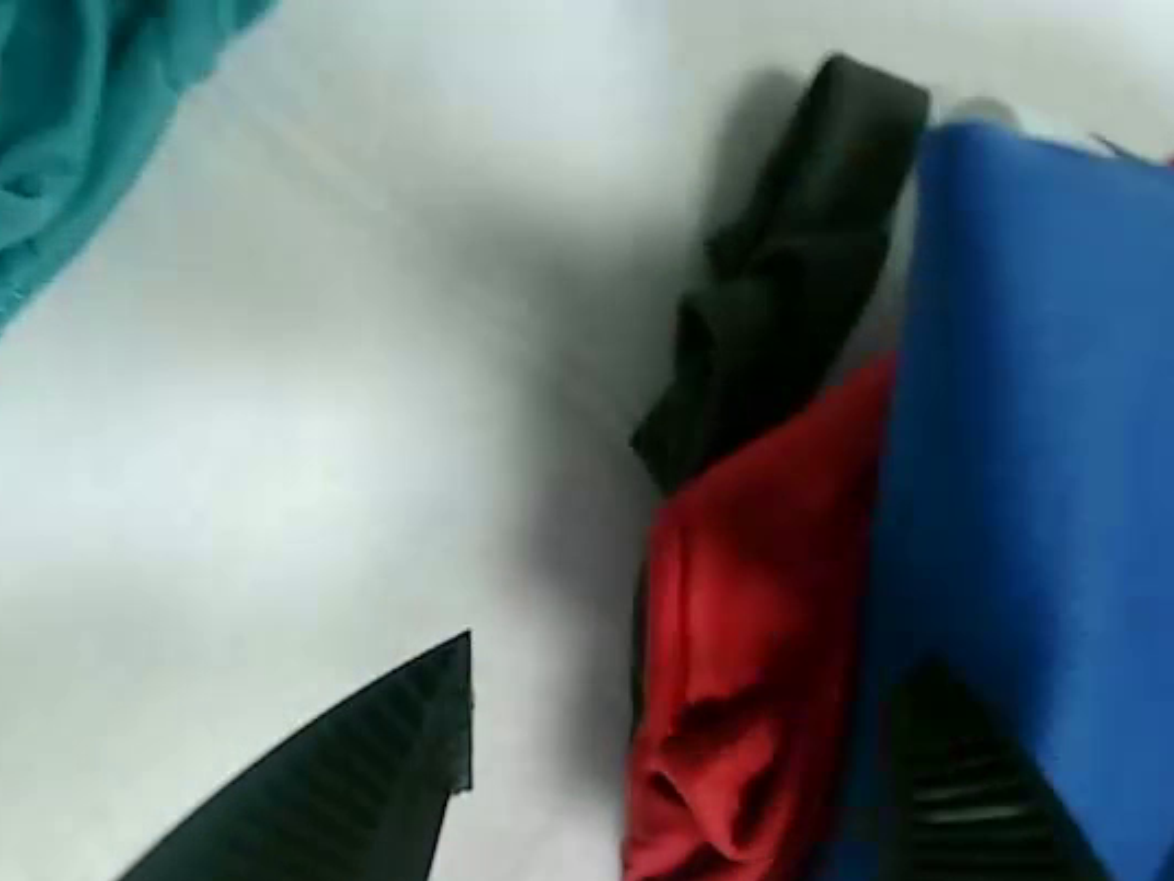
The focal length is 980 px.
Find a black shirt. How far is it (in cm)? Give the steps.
Pixel: (791, 244)
Endpoints: (662, 491), (897, 78)
Size in pixels = √((897 − 662)² + (491 − 78)²) = 475 px
True size ≈ 7.7 cm
Depth = focal length × true size ÷ size in pixels = 980 × 7.7 ÷ 475 = 15.9 cm
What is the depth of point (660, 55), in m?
0.17
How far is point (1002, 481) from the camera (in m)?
0.11
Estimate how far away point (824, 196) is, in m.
0.16
